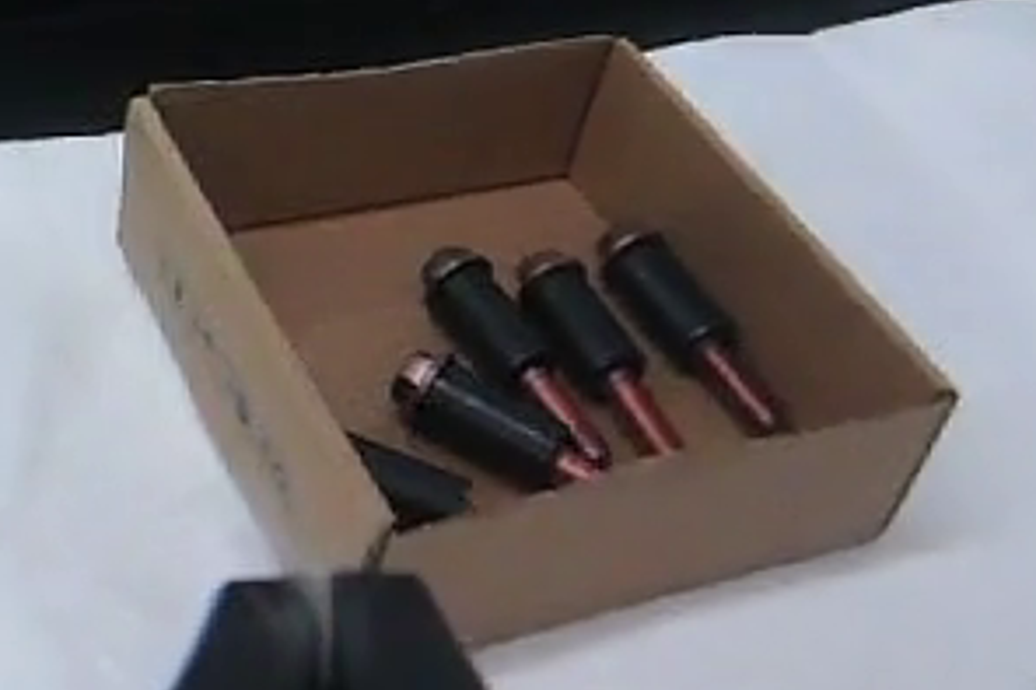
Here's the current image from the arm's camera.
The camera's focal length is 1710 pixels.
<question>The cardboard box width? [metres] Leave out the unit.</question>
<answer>0.165</answer>
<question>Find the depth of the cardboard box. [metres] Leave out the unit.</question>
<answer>0.503</answer>
